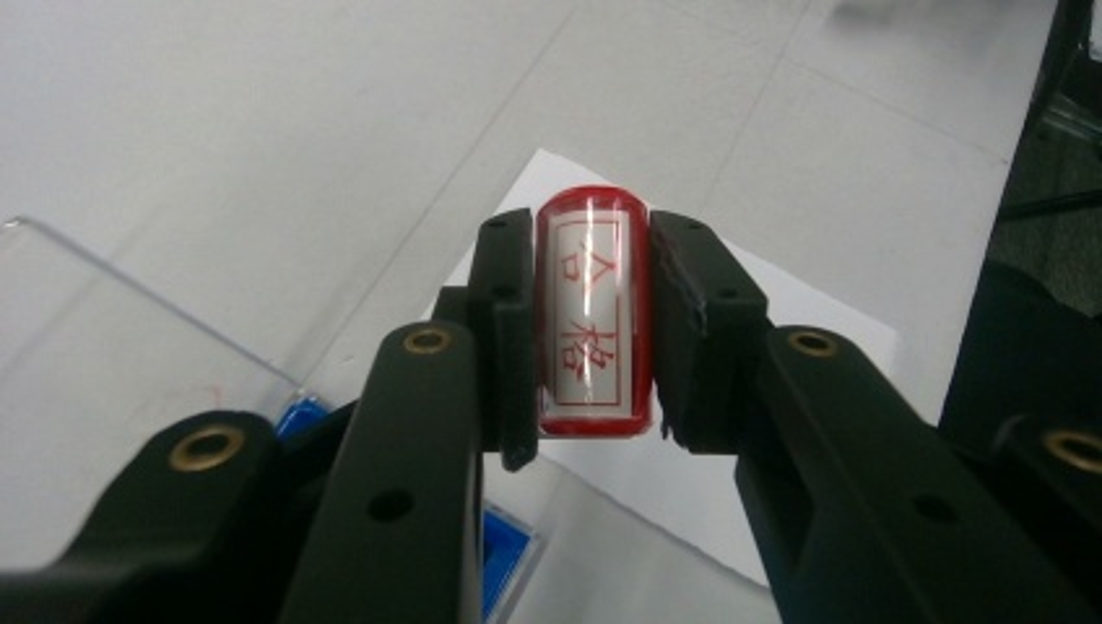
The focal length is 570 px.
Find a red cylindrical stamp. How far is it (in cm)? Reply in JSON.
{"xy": [591, 222], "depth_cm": 10.5}
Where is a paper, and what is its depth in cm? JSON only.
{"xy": [671, 484], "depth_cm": 18.5}
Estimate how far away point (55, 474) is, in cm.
17.7
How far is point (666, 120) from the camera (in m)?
0.24
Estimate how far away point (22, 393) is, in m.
0.18
